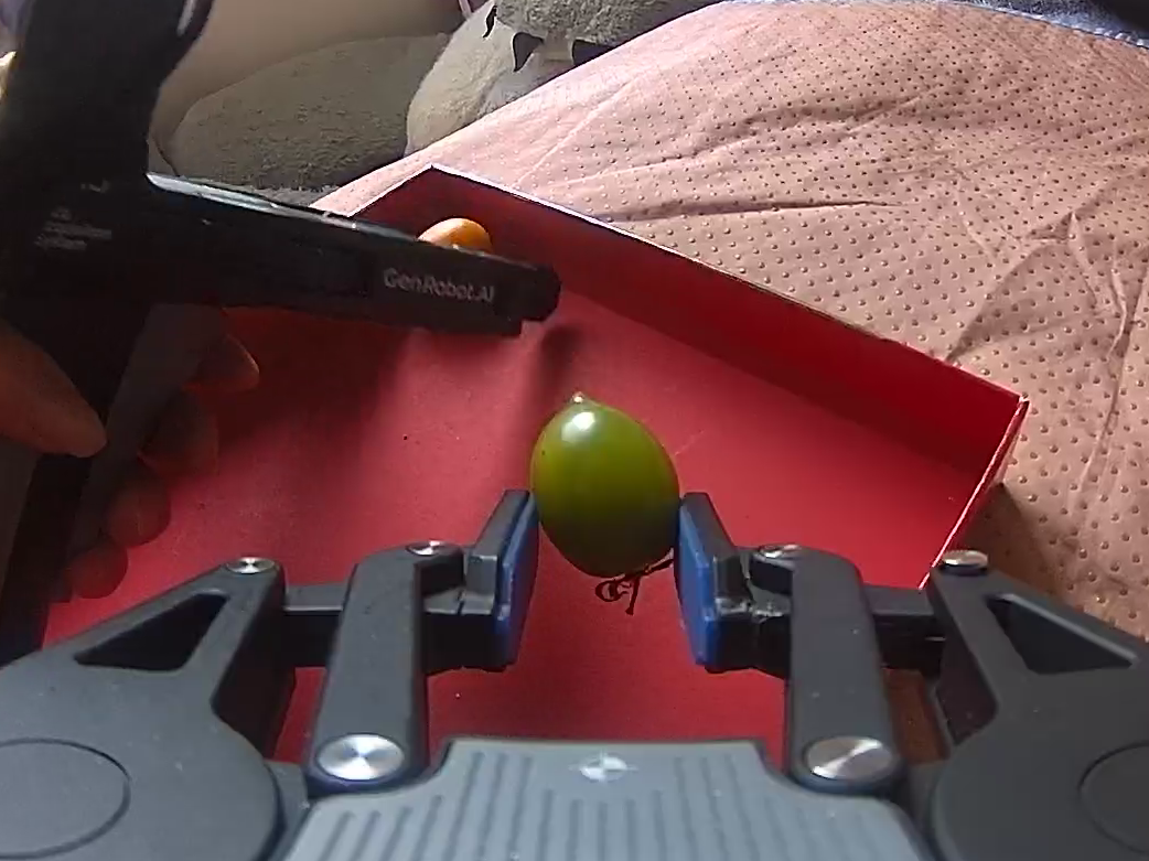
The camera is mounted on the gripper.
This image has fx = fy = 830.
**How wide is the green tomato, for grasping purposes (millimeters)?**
29 mm

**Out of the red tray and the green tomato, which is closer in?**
the green tomato

